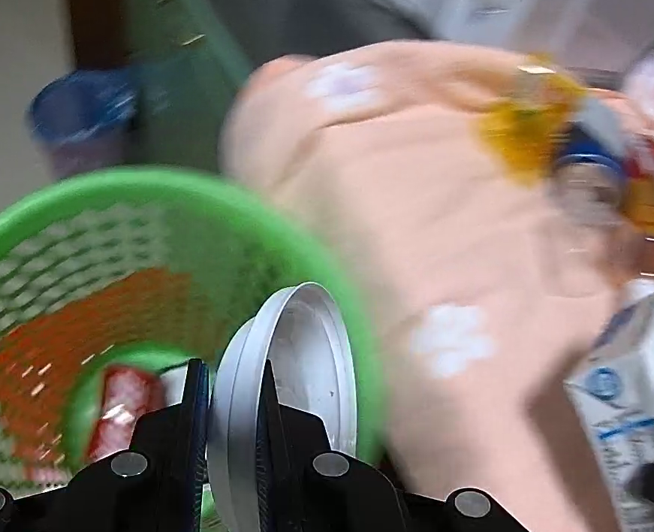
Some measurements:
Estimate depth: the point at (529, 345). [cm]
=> approx. 24 cm
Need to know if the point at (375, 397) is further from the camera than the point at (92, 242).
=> no
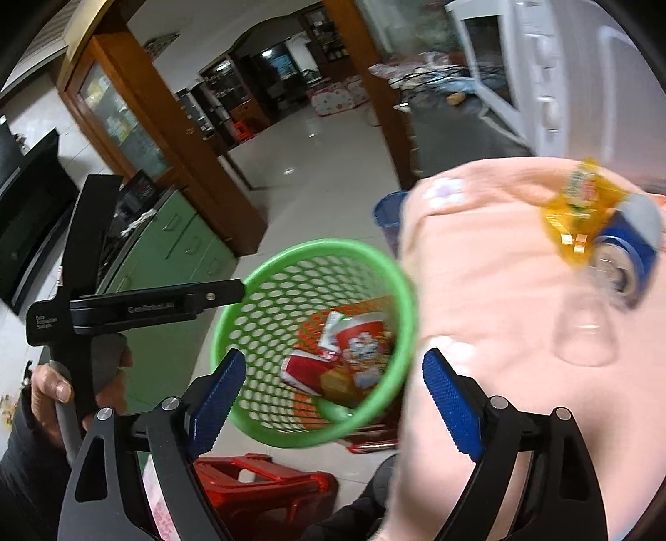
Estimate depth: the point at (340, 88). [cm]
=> approx. 296 cm
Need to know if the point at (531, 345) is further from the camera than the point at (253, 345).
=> no
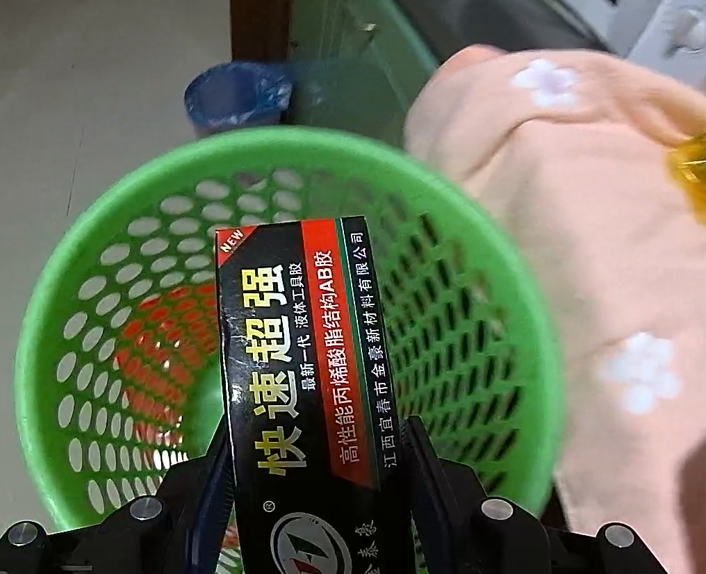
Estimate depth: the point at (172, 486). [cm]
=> approx. 8 cm
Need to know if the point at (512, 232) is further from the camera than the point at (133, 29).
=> no
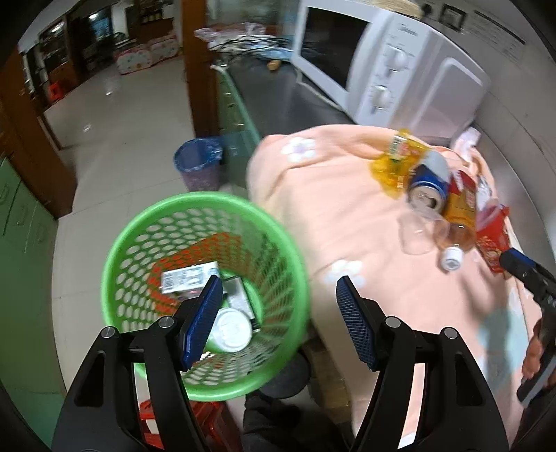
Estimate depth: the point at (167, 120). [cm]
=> approx. 149 cm
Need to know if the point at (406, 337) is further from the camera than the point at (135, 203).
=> no
